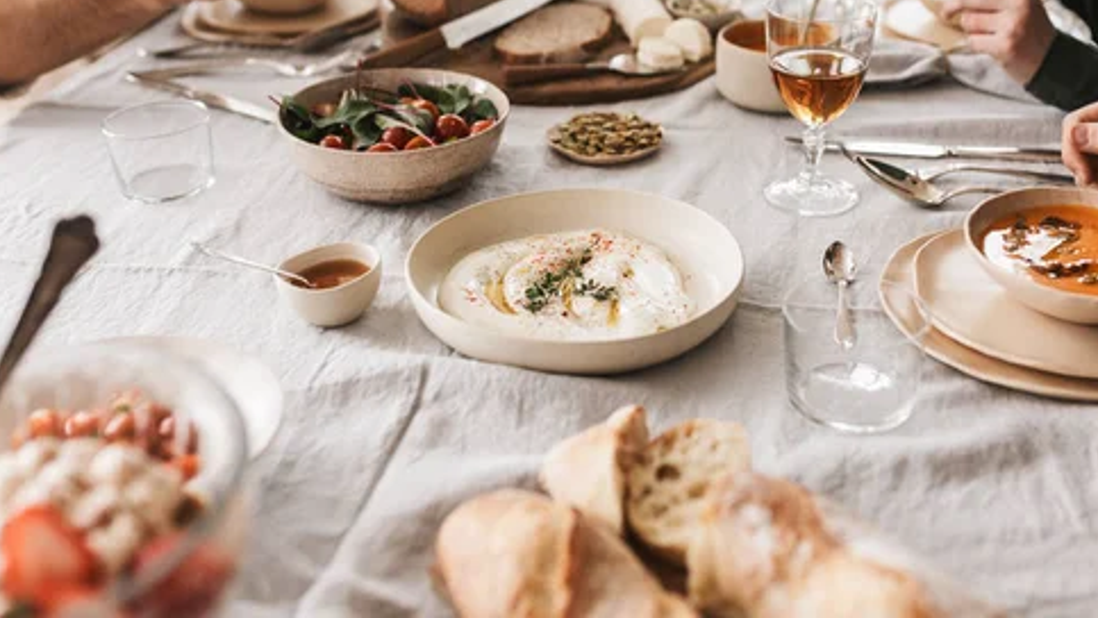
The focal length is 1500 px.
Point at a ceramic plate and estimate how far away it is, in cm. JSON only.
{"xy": [1051, 380], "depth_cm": 96.3}
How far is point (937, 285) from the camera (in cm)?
105.6
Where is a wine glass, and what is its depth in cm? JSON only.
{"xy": [819, 82], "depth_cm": 117.7}
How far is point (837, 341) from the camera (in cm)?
99.1
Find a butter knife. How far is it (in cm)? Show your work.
Position in the image: (940, 151)
Opposite edges: (787, 139), (1060, 155)
Size in the image = sqrt((1060 - 787)^2 + (155 - 139)^2) = 273 px
Actual size ≈ 23.5 cm
Distance from the camera = focal length * actual size / size in the image = 1500 * 23.5 / 273 = 129.1 cm
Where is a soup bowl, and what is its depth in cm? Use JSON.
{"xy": [1071, 296], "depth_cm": 97.3}
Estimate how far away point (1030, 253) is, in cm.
104.7
